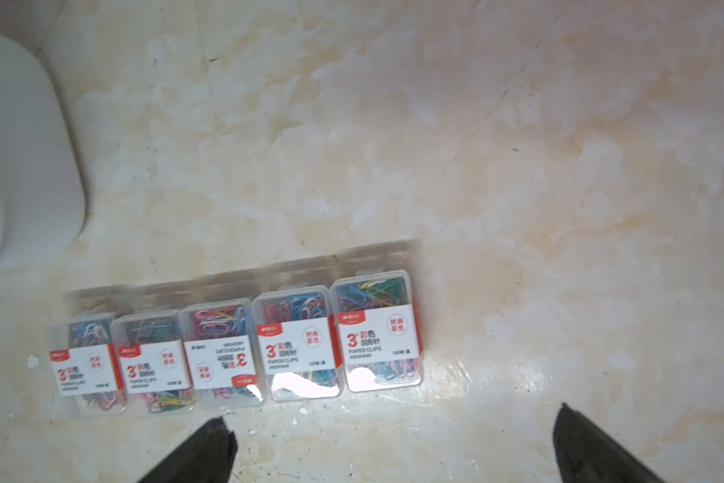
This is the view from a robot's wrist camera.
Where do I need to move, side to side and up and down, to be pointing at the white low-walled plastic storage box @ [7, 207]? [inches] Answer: left by 8.7 inches, up by 0.8 inches
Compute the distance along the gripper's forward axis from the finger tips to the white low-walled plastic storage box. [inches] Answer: roughly 4.5 inches
